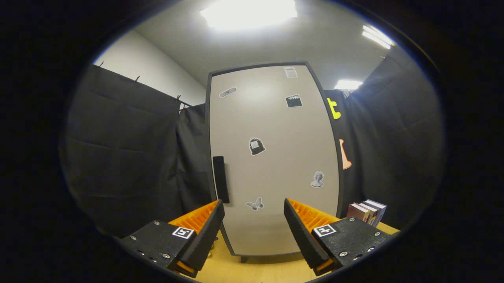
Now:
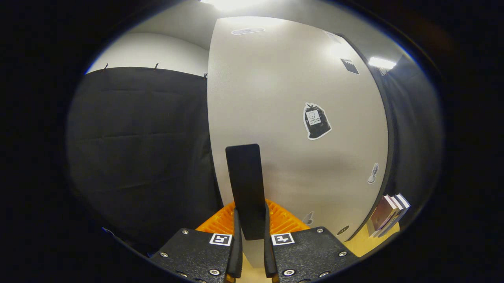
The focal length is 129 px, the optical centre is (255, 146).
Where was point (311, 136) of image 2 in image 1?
[252, 153]
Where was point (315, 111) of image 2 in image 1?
[255, 141]
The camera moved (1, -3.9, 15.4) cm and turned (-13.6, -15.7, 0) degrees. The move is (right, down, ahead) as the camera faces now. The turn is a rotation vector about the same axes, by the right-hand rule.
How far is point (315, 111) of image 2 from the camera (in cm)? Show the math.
In image 1: (255, 141)
Lens distortion: too large to triangulate
Depth by eye: about 14.2 cm
